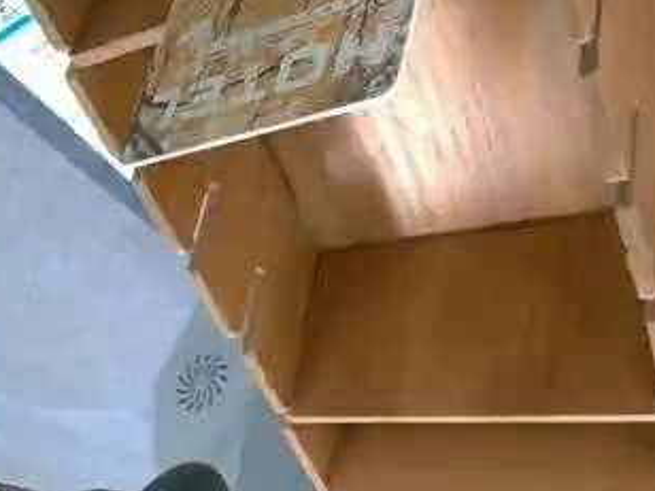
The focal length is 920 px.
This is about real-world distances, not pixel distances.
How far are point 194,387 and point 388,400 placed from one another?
108.7 centimetres

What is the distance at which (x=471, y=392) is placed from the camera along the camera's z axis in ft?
0.682

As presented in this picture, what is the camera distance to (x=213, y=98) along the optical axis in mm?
149

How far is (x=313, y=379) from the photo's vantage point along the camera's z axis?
237mm

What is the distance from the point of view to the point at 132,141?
0.156m

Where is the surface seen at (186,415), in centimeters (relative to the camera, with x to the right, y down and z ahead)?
(-19.9, 23.9, 126.3)

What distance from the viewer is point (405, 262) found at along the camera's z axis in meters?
0.241

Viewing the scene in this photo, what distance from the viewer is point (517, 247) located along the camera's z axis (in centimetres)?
22.5

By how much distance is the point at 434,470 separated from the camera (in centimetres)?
23.1

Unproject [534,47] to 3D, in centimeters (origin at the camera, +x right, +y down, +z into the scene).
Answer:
(4.3, -4.1, 20.0)

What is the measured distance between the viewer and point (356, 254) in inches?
9.89

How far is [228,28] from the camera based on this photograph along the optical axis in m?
0.158

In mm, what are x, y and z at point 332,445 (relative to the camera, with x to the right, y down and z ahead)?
(1, 55, 248)
